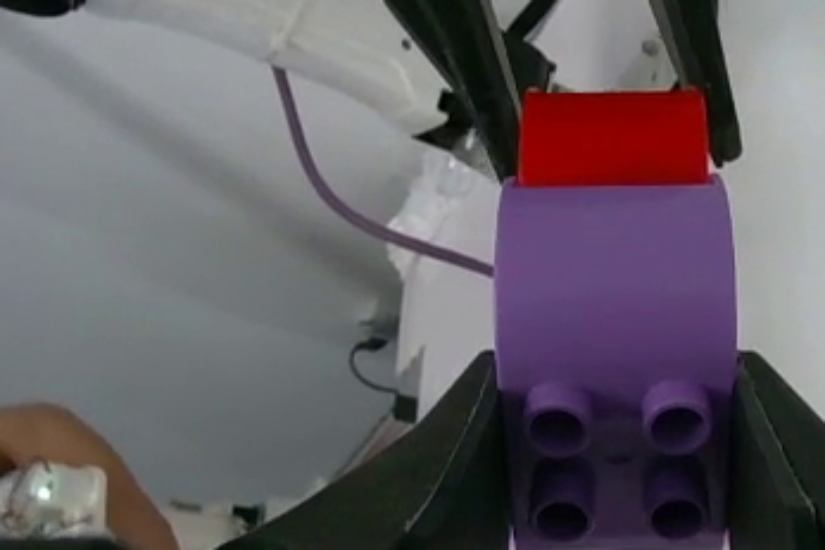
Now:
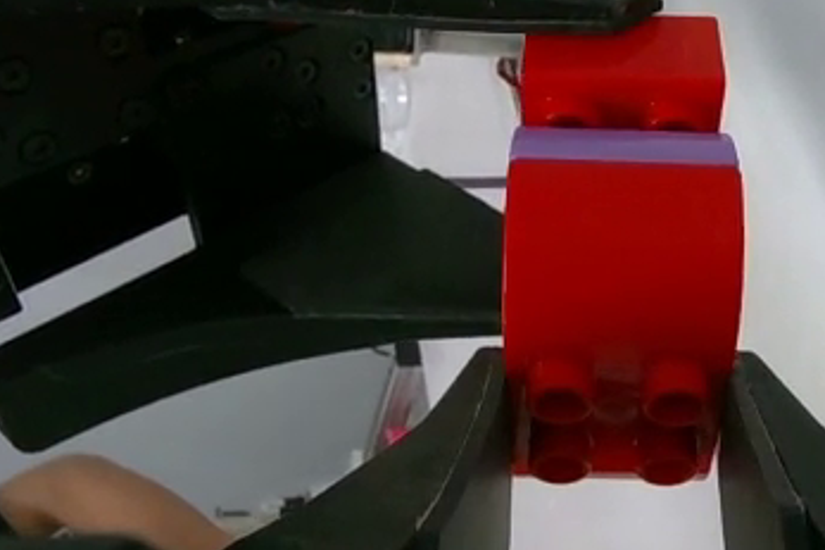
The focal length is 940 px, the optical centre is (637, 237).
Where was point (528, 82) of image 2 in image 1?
moved
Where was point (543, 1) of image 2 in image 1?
moved
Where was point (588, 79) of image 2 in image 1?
moved
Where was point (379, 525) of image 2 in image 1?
on the gripper
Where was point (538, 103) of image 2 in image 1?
moved
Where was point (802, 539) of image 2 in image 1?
on the gripper
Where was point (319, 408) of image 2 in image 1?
[283, 411]
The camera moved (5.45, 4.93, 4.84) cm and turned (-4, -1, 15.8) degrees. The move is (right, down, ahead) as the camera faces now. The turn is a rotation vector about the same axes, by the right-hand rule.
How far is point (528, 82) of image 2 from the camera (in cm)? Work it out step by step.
Match in image 1: it moved, so can't triangulate
Estimated depth: about 14.5 cm
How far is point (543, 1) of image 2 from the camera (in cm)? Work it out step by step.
Match in image 1: it moved, so can't triangulate
Estimated depth: about 14.6 cm
